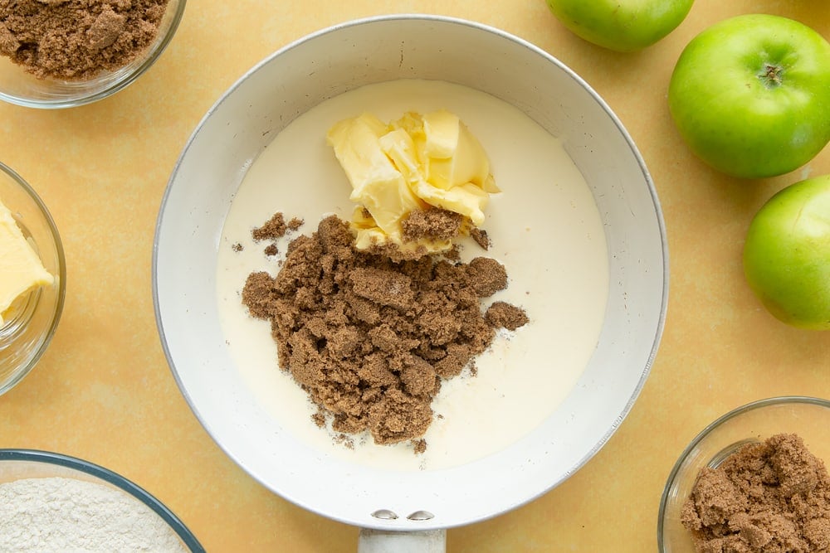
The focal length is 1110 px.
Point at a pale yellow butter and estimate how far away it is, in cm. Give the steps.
Location: (410, 172)
Endpoints: (340, 164), (493, 179)
Apparent span = sqrt((493 - 340)^2 + (179 - 164)^2) = 154 px
True span ≈ 7.0 cm
Distance = focal length * true span / apparent span = 1110 * 7.0 / 154 = 50.5 cm
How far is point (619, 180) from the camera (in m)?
0.50
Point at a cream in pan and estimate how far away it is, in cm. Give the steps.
Location: (515, 230)
Endpoints: (233, 206), (602, 322)
Apparent span = sqrt((602 - 233)^2 + (322 - 206)^2) = 387 px
True span ≈ 18.3 cm
Distance = focal length * true span / apparent span = 1110 * 18.3 / 387 = 52.5 cm
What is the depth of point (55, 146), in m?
0.54
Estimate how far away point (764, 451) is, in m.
0.51
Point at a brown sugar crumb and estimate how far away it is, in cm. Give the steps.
Location: (372, 330)
Endpoints: (242, 293), (476, 355)
Apparent span = sqrt((476 - 242)^2 + (355 - 293)^2) = 242 px
True span ≈ 11.3 cm
Distance = focal length * true span / apparent span = 1110 * 11.3 / 242 = 51.8 cm
